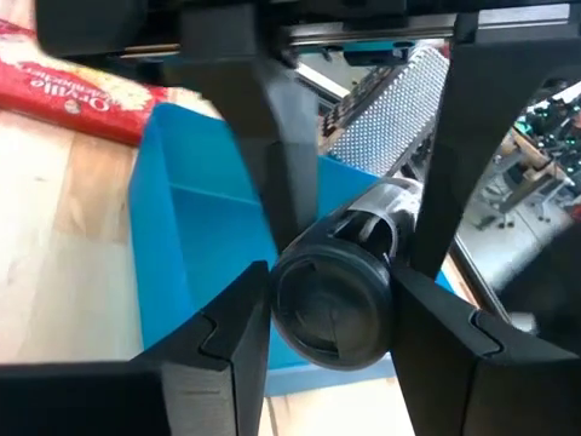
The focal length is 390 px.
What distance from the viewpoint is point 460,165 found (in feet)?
0.308

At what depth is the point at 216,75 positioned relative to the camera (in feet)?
0.328

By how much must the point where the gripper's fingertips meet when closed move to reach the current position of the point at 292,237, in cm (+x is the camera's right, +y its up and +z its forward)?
(-1.2, 1.2, 0.5)

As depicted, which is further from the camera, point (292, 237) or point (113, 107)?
point (113, 107)

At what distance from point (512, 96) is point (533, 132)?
3783 millimetres

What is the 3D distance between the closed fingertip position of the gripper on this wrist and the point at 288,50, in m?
0.070

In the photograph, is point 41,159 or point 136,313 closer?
point 136,313

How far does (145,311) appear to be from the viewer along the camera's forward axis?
0.215 metres

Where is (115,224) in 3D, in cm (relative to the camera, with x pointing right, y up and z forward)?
(-11.3, -0.4, 25.7)

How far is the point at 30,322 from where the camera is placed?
0.191 metres

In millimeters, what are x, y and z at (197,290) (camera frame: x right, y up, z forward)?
(-61, -47, 261)

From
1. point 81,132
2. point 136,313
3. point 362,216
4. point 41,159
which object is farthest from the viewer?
point 81,132

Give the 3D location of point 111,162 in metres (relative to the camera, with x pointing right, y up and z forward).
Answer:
(-0.131, 0.041, 0.292)

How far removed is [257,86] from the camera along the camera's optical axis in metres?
0.099

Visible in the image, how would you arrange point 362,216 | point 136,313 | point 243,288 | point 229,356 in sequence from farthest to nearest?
point 136,313 > point 362,216 > point 243,288 > point 229,356

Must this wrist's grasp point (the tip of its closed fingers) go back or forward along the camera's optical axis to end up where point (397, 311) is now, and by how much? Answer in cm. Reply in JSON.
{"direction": "back", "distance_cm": 2.0}

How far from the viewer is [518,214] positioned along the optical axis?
4.055 metres

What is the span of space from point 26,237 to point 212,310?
192mm

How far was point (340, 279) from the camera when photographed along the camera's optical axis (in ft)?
0.299

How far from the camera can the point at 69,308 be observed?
0.675 ft

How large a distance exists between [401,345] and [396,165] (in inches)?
15.37

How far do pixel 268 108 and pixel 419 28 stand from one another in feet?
0.148

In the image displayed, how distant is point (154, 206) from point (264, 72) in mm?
143

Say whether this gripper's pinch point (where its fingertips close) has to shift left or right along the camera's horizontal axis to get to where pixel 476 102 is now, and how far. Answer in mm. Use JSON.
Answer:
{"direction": "right", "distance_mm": 29}

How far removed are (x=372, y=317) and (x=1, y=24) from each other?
35.0 centimetres

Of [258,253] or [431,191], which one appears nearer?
[431,191]

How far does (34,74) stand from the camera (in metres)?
0.279
